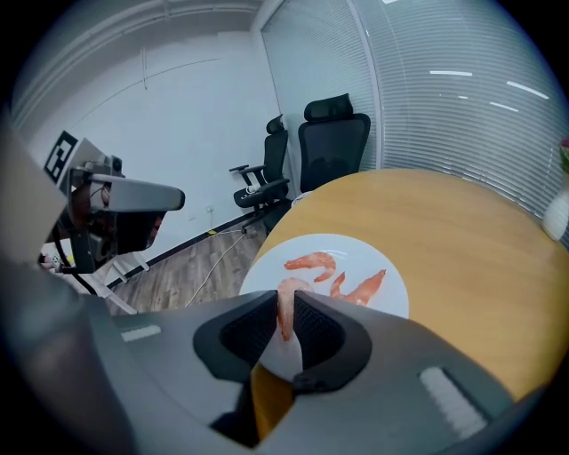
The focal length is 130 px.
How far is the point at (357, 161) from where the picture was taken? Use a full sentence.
The distance from the camera to the point at (357, 161) comes out to 27 inches.
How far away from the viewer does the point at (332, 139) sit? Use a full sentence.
The distance from the camera to the point at (332, 139) is 29 inches.
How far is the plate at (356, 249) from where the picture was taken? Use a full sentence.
From the look of it, the plate at (356, 249) is 6 inches from the camera.
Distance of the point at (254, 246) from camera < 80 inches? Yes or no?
yes
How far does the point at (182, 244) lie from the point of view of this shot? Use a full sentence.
From the viewpoint of this photo, the point at (182, 244) is 58 inches away.
